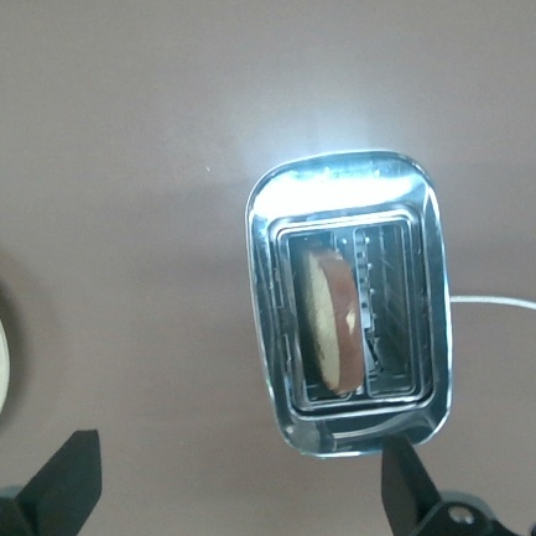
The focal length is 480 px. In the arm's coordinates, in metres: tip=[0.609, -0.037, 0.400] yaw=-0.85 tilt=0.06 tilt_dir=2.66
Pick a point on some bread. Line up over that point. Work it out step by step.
Bread: at (331, 292)
Going straight down, the gripper lands at: (276, 306)
Offset right in the image: about 0.040 m
Offset up in the image: about 0.021 m
Image right, in the arm's axes = (cos(yaw), sin(yaw)) = (cos(-0.85), sin(-0.85)) = (0.660, -0.751)
Image up, in the arm's axes = (-sin(yaw), cos(yaw)) = (0.751, 0.660)
Move = offset right * image right + offset up * image up = 0.040 * (0.660, -0.751) + 0.021 * (0.751, 0.660) = (0.042, -0.016) m
Goal = tip + move = (0.609, -0.037) + (0.042, -0.016) = (0.651, -0.053) m
Length of the move = sqrt(0.042^2 + (-0.016)^2) = 0.045 m
Already lined up (within 0.02 m)? 0.045 >= 0.02, so no
